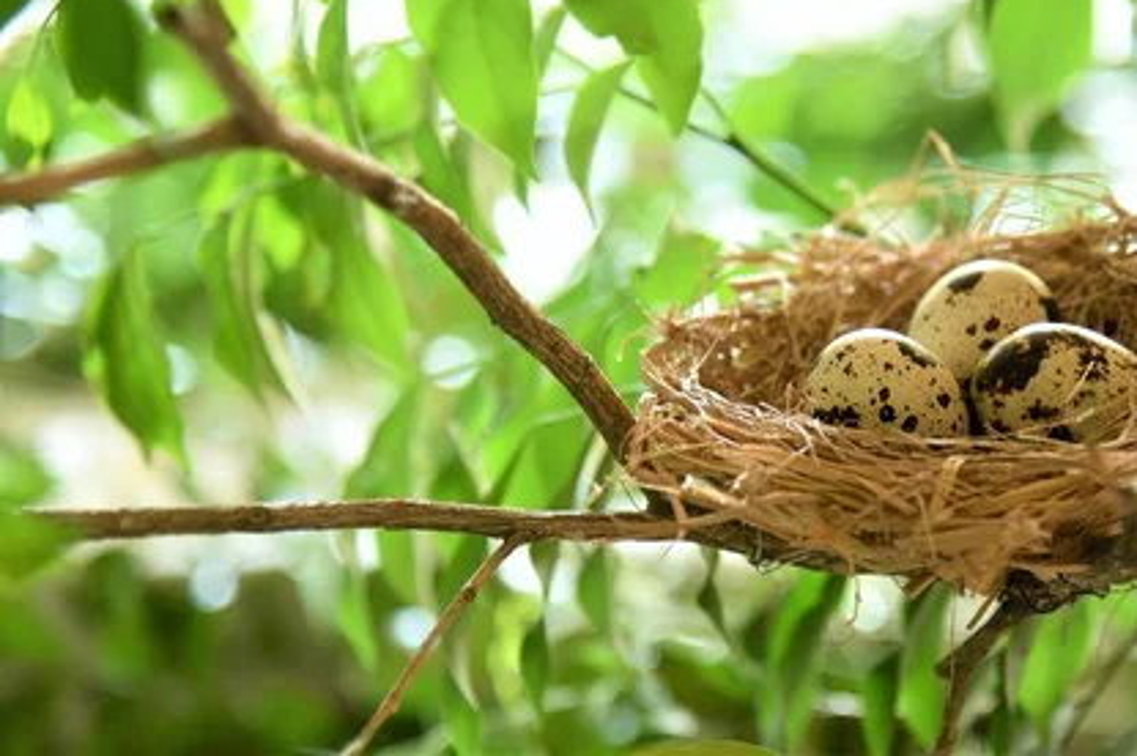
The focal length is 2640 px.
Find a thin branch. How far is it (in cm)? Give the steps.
Pixel: (357, 521)
Edges: (28, 510), (680, 527)
Span in the image = √((680 − 28)² + (527 − 510)²) = 652 px
Actual span ≈ 12.1 cm
Distance = focal length × actual span ÷ span in the image = 2640 × 12.1 ÷ 652 = 49.0 cm
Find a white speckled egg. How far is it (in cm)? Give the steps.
Pixel: (886, 387)
Edges: (812, 368), (968, 409)
Span in the image = √((968 − 812)² + (409 − 368)²) = 161 px
Actual span ≈ 3.8 cm
Distance = focal length × actual span ÷ span in the image = 2640 × 3.8 ÷ 161 = 62.3 cm
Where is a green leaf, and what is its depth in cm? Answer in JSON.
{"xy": [478, 34], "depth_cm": 54.3}
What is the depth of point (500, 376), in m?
0.68
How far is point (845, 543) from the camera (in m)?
0.53
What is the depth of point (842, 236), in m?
0.70
